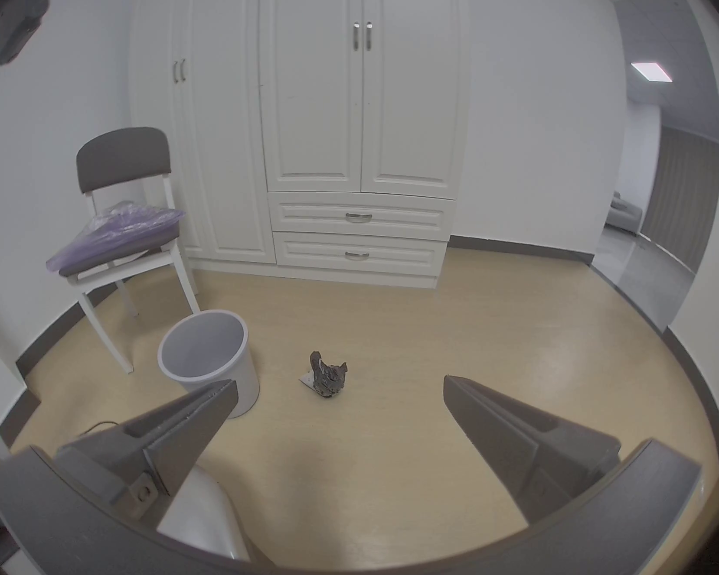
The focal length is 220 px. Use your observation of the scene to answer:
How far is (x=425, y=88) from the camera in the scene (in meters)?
0.613

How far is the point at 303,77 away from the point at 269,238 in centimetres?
70.2

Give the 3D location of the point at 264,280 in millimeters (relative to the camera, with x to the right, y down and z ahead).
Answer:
(-485, -32, 1092)

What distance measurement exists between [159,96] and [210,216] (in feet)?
2.190

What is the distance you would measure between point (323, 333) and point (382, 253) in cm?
43.9

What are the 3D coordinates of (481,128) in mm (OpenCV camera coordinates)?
(767, -945, 1093)

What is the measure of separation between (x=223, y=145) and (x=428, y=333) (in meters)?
1.150

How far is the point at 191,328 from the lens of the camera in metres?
0.509

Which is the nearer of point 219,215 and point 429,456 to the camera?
point 429,456

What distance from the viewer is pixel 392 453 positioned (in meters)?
0.500

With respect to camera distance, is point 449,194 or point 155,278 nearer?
point 449,194

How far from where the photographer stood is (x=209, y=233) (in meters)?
0.986

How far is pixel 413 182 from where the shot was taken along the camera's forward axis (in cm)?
81.9

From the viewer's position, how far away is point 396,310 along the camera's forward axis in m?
0.964

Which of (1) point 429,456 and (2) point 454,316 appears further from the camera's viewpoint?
(2) point 454,316

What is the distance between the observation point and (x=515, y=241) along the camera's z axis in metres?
1.488

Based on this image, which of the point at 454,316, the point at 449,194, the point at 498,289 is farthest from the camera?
the point at 498,289

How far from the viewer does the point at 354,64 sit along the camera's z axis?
0.574m

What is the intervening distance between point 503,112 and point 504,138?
159mm

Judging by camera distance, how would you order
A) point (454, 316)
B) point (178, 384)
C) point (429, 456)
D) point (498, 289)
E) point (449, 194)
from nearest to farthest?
point (429, 456) → point (178, 384) → point (449, 194) → point (454, 316) → point (498, 289)

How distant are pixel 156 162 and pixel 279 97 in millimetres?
544

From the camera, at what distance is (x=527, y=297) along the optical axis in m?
1.091

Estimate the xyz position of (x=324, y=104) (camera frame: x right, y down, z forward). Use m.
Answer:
(-0.115, -0.669, 0.661)
